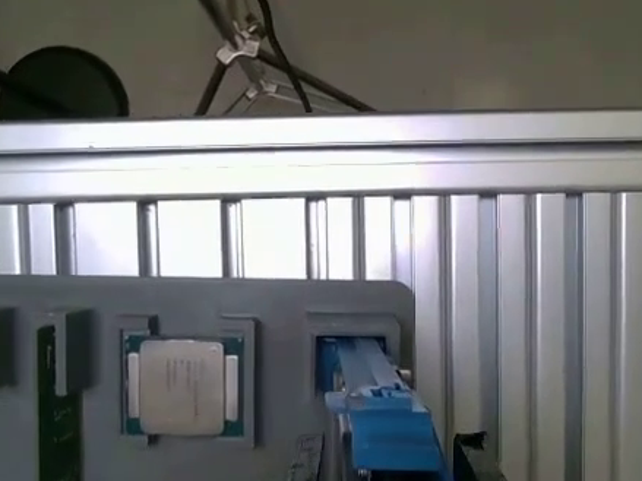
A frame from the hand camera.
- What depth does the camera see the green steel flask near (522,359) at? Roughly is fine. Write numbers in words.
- Green steel flask not found
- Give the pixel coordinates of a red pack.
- Red pack not found
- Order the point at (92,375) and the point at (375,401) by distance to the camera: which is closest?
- The point at (375,401)
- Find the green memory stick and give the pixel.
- (56,436)
